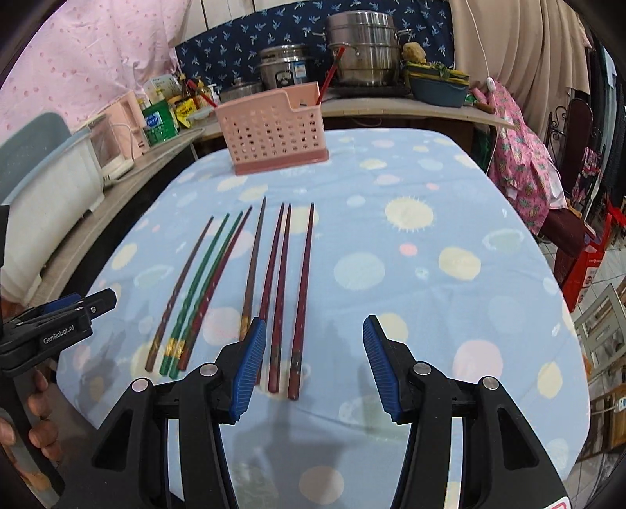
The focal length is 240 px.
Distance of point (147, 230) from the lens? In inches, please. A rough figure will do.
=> 14 inches
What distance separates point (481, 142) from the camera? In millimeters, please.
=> 690 millimeters
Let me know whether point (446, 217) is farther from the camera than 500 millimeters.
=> nope
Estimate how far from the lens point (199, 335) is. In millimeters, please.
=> 207 millimeters
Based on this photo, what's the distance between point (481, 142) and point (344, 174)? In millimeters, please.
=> 759 millimeters
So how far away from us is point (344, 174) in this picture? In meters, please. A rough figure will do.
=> 0.36 meters
